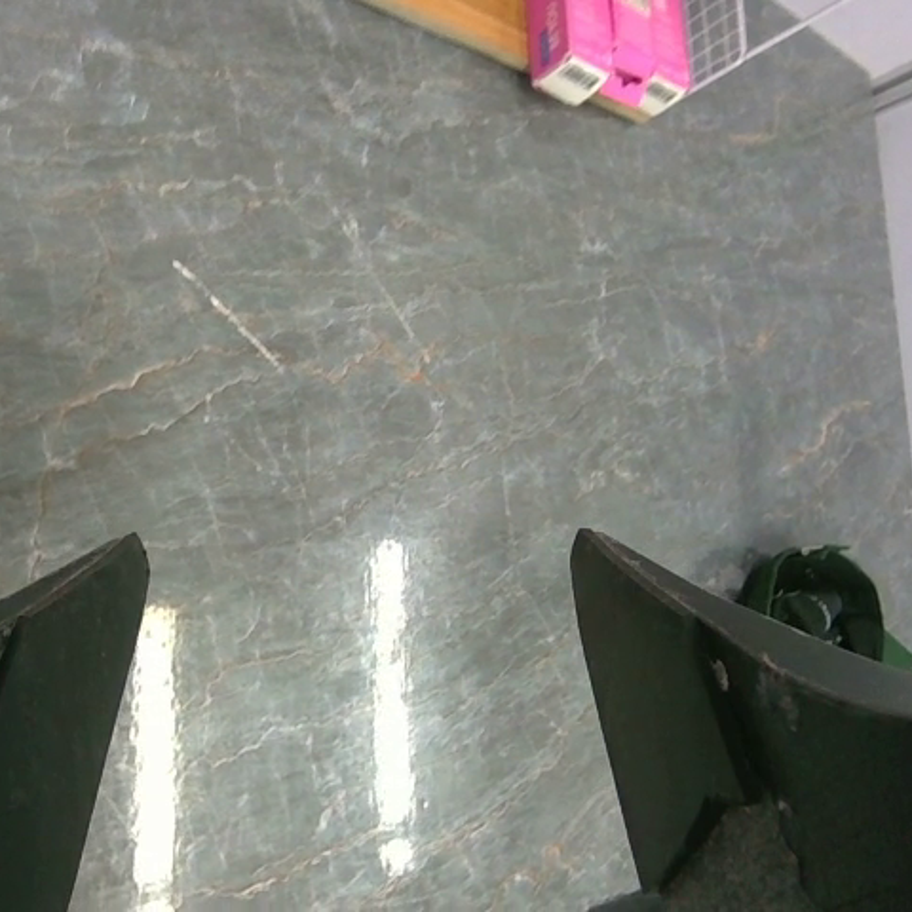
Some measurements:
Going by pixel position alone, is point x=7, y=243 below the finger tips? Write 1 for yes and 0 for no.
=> 0.
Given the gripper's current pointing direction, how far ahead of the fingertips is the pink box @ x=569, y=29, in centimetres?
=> 37.8 cm.
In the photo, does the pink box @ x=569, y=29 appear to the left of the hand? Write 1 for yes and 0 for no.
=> 0
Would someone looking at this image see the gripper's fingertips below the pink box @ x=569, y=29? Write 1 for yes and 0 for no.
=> 1.
